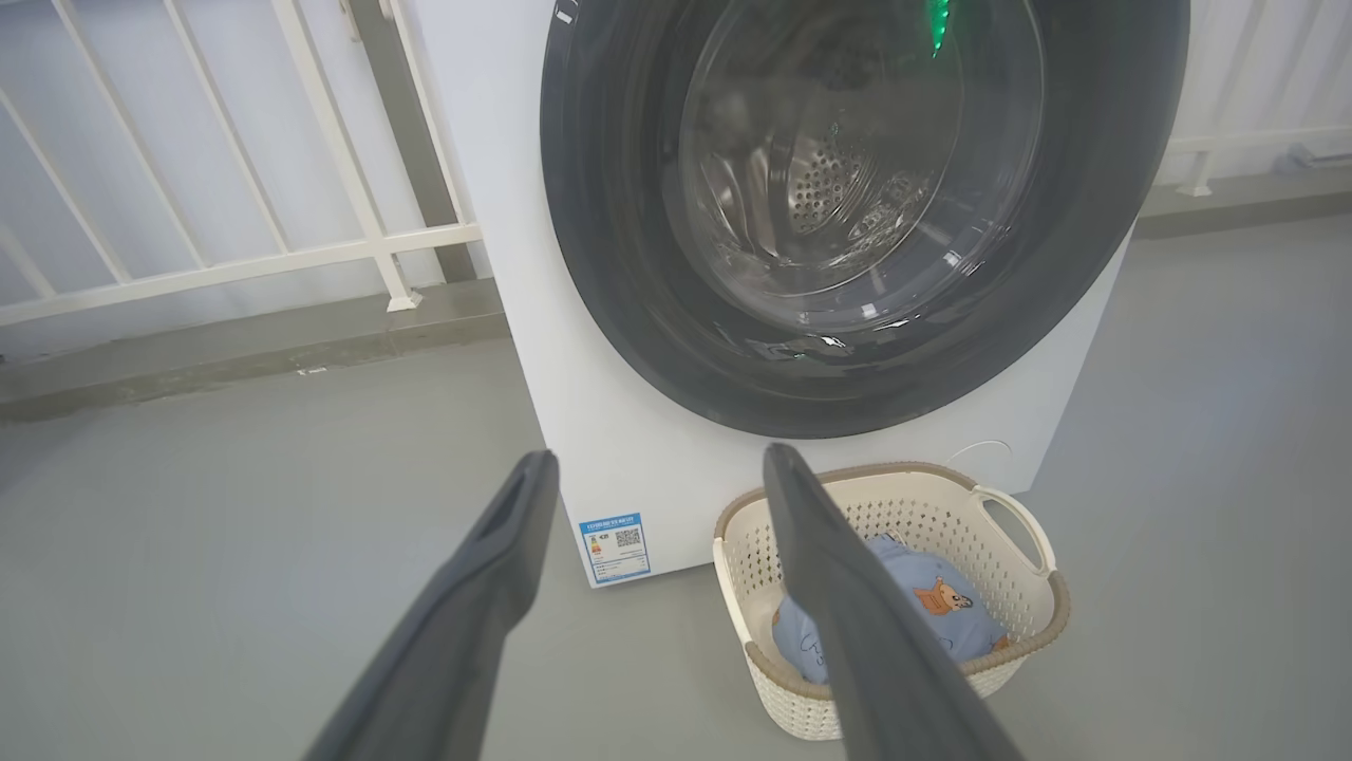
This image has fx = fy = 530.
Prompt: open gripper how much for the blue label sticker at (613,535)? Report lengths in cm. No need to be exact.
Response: It's about 6 centimetres across.

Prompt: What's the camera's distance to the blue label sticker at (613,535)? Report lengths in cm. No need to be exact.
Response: I'd say 55 centimetres.

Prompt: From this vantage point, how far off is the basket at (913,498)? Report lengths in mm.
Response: About 573 millimetres from the camera.

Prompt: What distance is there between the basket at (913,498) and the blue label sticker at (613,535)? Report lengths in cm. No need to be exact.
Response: My estimate is 33 centimetres.

